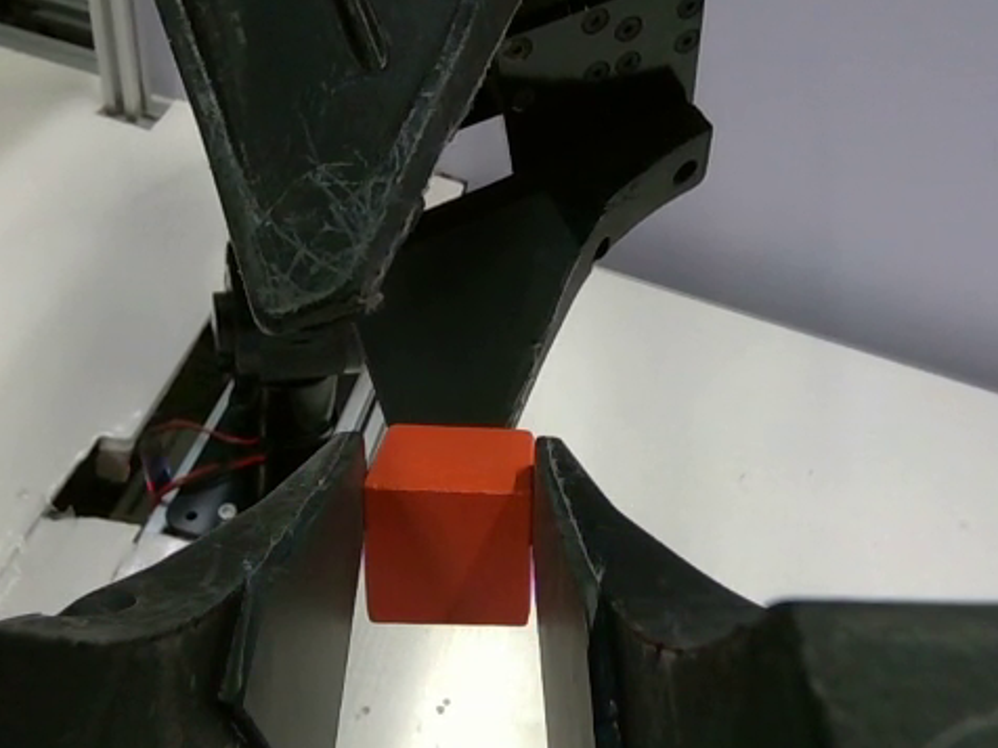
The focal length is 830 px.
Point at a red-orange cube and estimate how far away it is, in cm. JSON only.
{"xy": [449, 487], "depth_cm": 14.2}
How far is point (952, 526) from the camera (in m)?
0.58
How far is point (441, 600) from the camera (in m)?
0.15
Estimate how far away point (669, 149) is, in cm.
19.9
